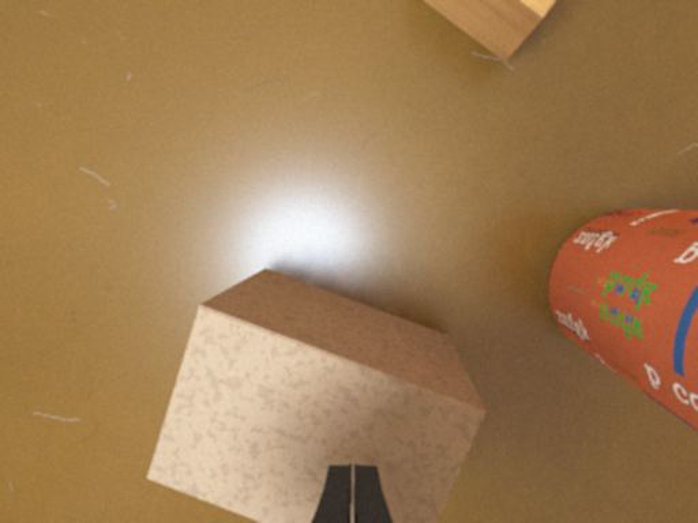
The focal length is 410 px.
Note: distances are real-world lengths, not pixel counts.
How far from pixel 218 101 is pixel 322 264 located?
0.088 metres

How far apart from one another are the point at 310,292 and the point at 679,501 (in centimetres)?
20.2

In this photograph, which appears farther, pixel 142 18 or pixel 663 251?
pixel 142 18

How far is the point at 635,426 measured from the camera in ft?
0.623

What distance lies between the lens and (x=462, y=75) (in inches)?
6.87

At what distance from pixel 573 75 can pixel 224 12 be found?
152 millimetres

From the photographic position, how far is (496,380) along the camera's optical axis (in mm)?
192

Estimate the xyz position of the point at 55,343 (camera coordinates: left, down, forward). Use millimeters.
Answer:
(150, 42, 207)

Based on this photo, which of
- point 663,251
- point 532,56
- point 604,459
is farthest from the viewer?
point 604,459

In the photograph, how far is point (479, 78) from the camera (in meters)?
0.174

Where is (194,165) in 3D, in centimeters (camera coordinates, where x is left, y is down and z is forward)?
(7.2, -4.5, 18.9)

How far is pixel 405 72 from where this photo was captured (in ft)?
0.578

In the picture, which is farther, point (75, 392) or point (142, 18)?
point (75, 392)

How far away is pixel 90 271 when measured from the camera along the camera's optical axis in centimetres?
20.0

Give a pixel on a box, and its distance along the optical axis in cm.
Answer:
[314,405], 12.4 cm

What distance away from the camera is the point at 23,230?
0.200 m

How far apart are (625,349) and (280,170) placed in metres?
0.148

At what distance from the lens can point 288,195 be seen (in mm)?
187
